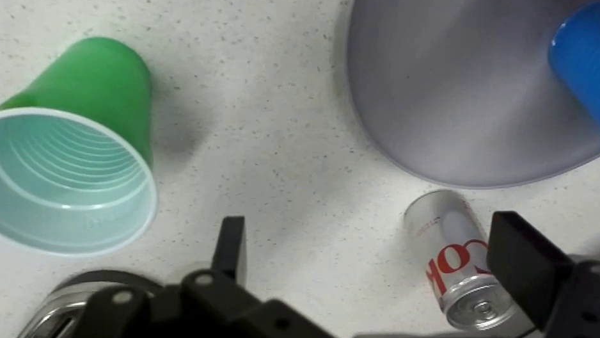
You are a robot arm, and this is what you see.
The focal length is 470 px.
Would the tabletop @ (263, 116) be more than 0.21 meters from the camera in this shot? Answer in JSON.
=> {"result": true}
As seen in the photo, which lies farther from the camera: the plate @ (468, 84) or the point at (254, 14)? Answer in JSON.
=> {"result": "plate @ (468, 84)"}
